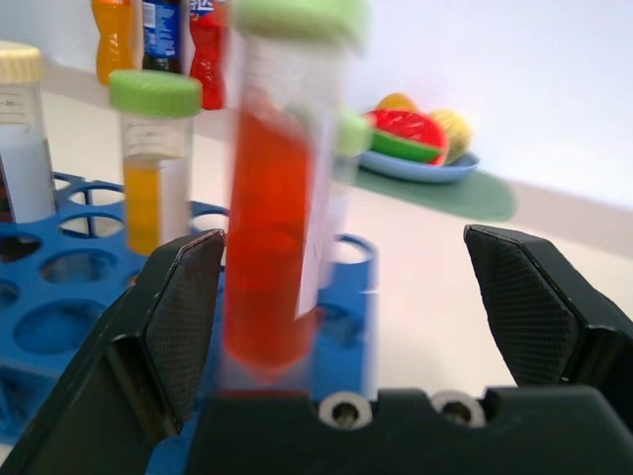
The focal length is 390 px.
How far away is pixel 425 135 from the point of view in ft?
1.608

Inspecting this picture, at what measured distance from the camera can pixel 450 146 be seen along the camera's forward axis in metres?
0.507

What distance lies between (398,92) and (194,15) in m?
0.334

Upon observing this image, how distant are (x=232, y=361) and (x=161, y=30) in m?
0.674

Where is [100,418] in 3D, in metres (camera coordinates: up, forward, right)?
(-0.027, 0.057, -0.031)

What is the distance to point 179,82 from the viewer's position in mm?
148

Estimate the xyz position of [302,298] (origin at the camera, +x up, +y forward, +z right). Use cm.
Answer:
(-1.7, 10.5, -0.3)

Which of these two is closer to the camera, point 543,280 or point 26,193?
point 543,280

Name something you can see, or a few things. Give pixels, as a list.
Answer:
- red tube (266,227)

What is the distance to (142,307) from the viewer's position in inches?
2.58

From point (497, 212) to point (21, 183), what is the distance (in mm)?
417

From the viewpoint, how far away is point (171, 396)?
69 mm

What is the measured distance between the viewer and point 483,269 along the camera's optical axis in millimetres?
97

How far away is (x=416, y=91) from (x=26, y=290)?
1.790 feet

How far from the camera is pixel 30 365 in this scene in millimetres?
114

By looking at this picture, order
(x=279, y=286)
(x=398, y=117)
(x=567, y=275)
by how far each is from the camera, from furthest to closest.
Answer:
(x=398, y=117) → (x=279, y=286) → (x=567, y=275)

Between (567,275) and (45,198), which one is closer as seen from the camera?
(567,275)

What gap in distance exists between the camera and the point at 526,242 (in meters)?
0.082
